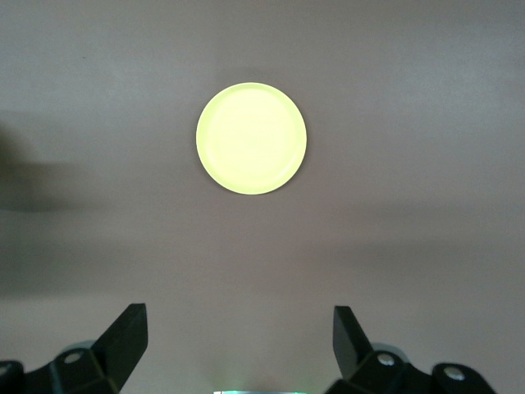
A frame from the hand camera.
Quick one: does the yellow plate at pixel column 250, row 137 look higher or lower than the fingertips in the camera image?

higher

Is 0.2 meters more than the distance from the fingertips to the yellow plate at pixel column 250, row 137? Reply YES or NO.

NO

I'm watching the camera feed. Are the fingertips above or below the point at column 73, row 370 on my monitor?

above

